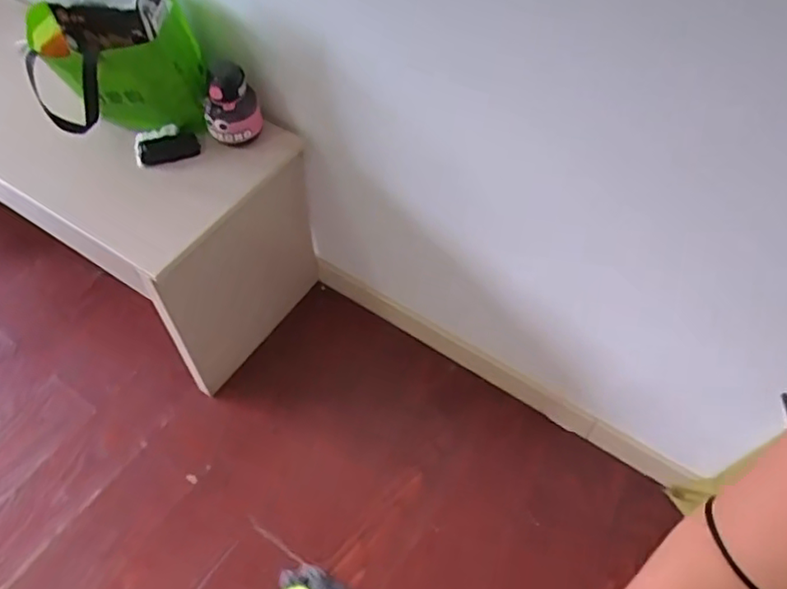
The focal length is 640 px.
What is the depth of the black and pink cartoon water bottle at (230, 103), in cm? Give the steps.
Endpoints: (217, 60), (241, 145)
Real span ≈ 16.9 cm
Span in pixels = √((241 - 217)² + (145 - 60)²) = 88 px
Distance = focal length · real span / span in pixels = 640 · 16.9 / 88 = 122.9 cm
